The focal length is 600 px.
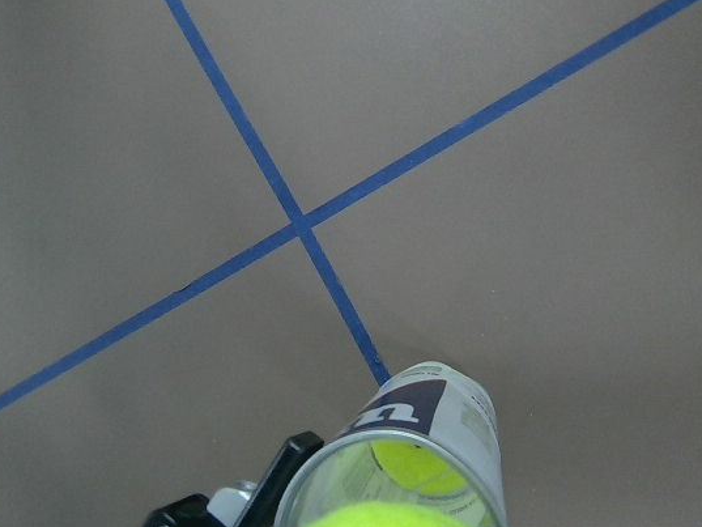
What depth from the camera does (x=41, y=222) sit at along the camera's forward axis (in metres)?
0.444

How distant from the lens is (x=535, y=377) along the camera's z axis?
0.384 metres

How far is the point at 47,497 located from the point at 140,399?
0.356ft

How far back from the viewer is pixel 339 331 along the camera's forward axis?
1.333ft

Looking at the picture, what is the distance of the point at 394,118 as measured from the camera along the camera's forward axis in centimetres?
40.0

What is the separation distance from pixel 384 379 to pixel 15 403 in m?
0.282

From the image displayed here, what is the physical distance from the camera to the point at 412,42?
397 millimetres

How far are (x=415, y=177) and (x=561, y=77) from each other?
0.358 feet

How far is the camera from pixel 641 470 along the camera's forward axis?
0.374 m

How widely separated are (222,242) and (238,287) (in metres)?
0.033

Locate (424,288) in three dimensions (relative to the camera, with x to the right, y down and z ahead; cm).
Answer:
(4.8, 1.6, 39.7)

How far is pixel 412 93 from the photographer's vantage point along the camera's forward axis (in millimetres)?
397

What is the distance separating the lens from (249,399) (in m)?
0.417

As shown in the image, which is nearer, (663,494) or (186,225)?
(663,494)

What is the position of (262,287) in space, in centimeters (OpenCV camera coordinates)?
(-6.2, 1.6, 41.6)

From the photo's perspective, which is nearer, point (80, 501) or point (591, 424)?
point (591, 424)

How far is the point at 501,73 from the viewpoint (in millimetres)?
388

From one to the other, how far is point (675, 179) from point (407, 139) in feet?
0.542

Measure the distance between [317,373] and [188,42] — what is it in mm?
249

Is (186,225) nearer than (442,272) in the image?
No

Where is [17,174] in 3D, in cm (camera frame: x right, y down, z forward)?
(-25.0, -6.7, 44.8)
